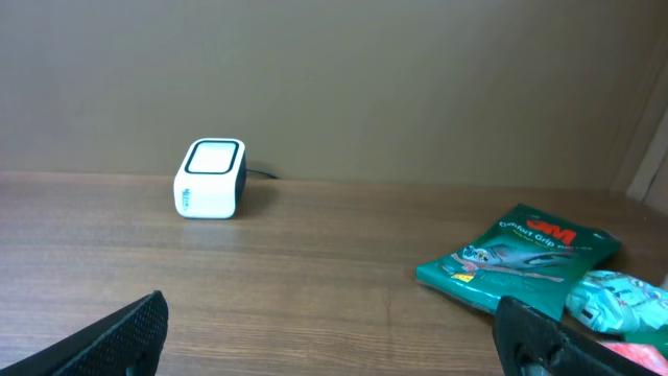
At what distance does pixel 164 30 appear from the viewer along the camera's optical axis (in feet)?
1.771

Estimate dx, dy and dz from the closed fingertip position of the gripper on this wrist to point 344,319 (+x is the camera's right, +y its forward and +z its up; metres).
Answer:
(0.014, 0.243, -0.097)

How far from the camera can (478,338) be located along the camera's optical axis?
31.9 cm

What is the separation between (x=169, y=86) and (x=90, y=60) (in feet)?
0.436

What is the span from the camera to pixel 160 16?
53.1 cm

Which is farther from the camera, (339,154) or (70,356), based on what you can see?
(339,154)

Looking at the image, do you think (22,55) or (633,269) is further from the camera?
(22,55)

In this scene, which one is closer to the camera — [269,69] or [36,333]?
[36,333]

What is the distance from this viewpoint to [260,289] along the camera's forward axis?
373 mm

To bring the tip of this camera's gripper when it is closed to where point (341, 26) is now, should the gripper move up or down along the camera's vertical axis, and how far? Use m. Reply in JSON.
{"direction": "up", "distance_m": 0.289}

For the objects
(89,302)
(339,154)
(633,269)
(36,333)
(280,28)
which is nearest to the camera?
(36,333)

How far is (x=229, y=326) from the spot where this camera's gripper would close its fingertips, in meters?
0.270

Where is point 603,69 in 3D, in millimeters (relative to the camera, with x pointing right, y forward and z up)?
(455, 558, 196)

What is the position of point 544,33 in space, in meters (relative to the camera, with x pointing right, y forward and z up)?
(0.342, 0.537, 0.245)

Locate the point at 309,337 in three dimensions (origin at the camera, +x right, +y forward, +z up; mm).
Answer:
(-20, 317, -141)

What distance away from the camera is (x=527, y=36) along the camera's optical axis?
0.539m

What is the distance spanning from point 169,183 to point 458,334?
1.744ft

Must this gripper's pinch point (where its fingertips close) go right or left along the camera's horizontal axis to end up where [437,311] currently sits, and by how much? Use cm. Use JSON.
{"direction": "right", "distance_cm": 11.1}

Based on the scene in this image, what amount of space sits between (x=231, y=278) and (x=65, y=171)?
0.493 m

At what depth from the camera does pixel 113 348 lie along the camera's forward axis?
0.072 m

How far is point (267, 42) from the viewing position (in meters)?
0.547

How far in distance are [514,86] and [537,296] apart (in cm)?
39.8

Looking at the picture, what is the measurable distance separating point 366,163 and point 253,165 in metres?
0.214

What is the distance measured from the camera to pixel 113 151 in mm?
629

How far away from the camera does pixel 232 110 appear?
1.951 ft

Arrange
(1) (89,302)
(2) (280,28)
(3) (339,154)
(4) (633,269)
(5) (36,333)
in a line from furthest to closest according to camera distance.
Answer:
(3) (339,154), (2) (280,28), (4) (633,269), (1) (89,302), (5) (36,333)

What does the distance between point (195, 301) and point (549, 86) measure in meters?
0.629
